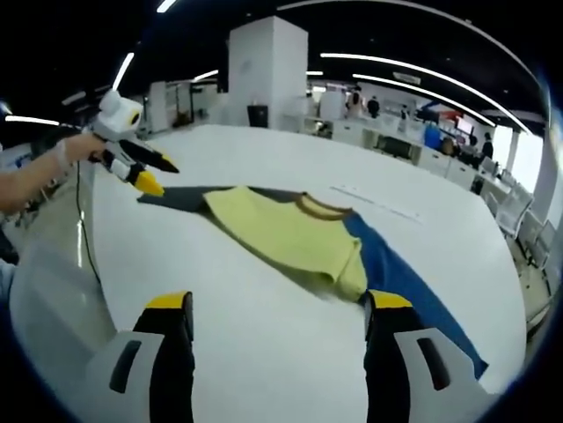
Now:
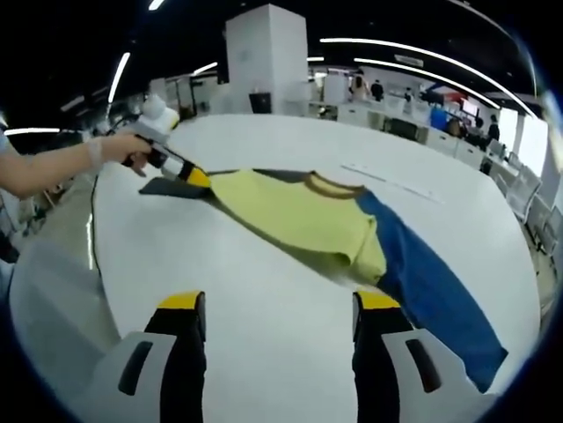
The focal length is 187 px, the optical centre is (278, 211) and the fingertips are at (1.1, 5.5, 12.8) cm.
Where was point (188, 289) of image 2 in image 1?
[176, 290]
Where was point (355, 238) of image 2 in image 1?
[340, 259]
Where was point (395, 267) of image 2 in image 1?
[375, 287]
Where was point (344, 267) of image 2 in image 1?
[328, 285]
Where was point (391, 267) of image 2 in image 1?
[371, 286]
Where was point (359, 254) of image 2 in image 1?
[342, 274]
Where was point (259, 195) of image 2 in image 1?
[253, 212]
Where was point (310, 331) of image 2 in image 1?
[296, 341]
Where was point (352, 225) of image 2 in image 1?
[337, 246]
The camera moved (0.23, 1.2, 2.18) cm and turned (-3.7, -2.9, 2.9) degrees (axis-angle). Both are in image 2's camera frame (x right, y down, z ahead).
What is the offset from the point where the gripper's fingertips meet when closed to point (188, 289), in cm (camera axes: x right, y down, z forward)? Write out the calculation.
In image 1: (176, 290)
Lens distortion: too large to triangulate
Depth ≈ 20.3 cm
Right of the camera ≈ -11.4 cm
Down from the camera ≈ 9.9 cm
From the fingertips = (right, down, depth) − fingertips = (-11.4, 9.9, 20.3) − (1.1, 5.5, 12.8) = (-12.5, 4.4, 7.5) cm
Between the fingers? no
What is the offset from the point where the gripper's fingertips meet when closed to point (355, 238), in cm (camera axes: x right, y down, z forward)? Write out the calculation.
In image 1: (340, 259)
Lens distortion: small
Corrected for the turn = (340, 259) rotated by (3.7, 2.9, -2.9) degrees = (352, 244)
Shift in y = 244 − 238 = 6 px, too small to triangulate
Depth ≈ 22.3 cm
Right of the camera ≈ 10.0 cm
Down from the camera ≈ 3.4 cm
From the fingertips = (right, down, depth) − fingertips = (10.0, 3.4, 22.3) − (1.1, 5.5, 12.8) = (8.9, -2.1, 9.5) cm
Between the fingers? no
